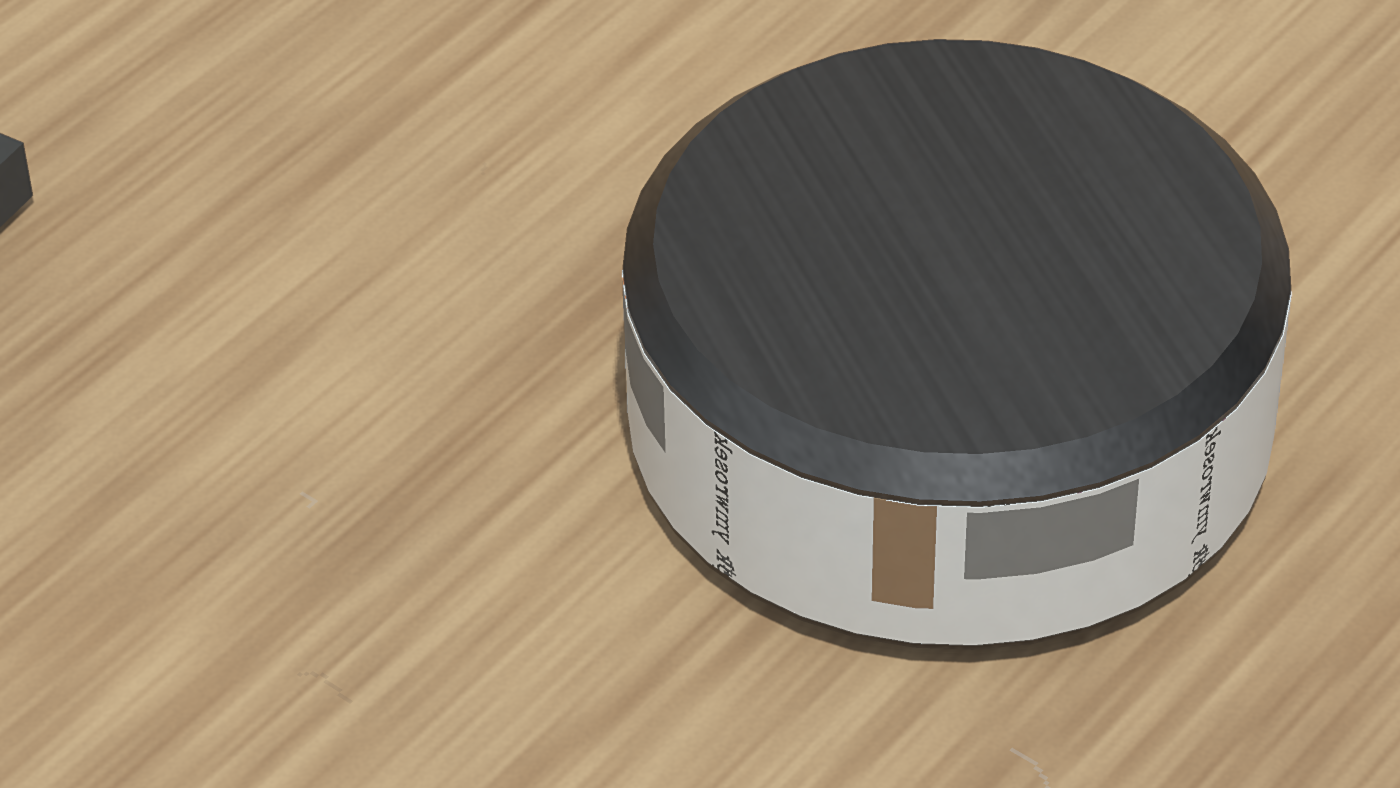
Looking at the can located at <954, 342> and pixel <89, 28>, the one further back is pixel <89, 28>.
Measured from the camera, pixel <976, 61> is 53.3 centimeters away.
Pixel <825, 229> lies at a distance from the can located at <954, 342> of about 2.6 centimeters.
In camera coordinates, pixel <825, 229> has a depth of 51.1 centimeters.
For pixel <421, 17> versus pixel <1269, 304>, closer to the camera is pixel <1269, 304>.
